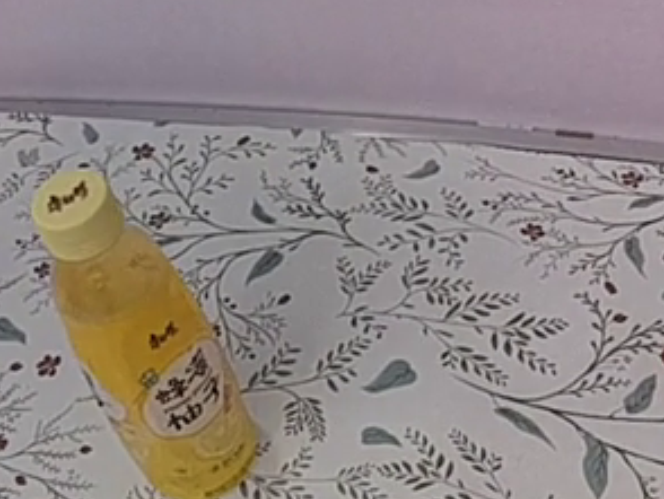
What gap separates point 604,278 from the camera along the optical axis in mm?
478

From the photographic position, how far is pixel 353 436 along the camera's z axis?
426mm

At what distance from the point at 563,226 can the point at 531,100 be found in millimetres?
110

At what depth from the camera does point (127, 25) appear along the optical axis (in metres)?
0.57

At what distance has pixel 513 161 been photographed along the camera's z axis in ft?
1.80

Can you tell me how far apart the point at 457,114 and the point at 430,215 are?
108 mm

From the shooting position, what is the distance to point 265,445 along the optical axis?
42.5 cm

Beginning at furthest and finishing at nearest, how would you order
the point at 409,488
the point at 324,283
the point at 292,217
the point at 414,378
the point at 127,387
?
the point at 292,217, the point at 324,283, the point at 414,378, the point at 409,488, the point at 127,387

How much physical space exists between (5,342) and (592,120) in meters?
0.46

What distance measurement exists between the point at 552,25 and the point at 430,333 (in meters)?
0.23

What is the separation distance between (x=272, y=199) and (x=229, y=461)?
0.21 metres

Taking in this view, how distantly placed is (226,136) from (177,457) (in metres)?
0.30

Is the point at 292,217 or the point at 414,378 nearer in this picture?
the point at 414,378

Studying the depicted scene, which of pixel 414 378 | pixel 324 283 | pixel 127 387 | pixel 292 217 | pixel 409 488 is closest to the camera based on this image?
pixel 127 387

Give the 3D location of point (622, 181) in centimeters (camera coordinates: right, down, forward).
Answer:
(20.9, -4.7, 52.8)

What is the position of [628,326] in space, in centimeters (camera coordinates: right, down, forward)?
(18.5, 4.8, 45.5)

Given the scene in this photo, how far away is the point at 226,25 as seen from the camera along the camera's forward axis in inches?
21.97

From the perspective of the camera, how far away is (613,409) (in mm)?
422

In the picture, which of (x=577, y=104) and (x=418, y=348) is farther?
(x=577, y=104)

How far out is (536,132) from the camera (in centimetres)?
56.8

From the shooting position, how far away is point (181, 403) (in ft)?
1.06

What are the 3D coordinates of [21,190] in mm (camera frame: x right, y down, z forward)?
(-243, -45, 570)

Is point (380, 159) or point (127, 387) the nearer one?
point (127, 387)
